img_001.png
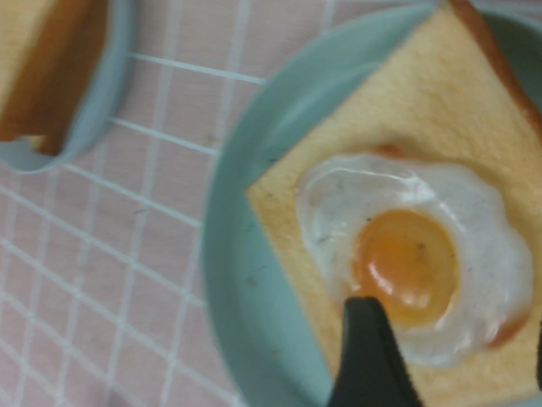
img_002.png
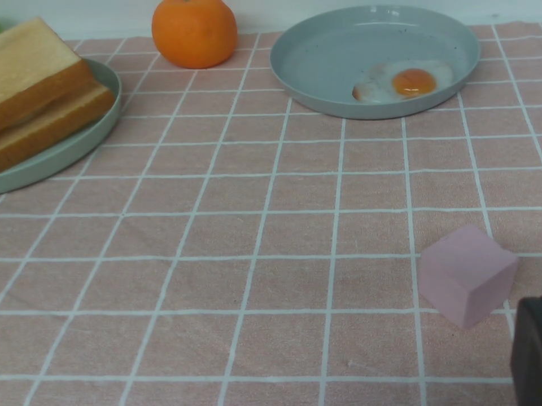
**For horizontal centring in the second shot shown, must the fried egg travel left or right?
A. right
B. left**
B

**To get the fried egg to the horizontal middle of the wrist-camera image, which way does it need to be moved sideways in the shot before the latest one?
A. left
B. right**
A

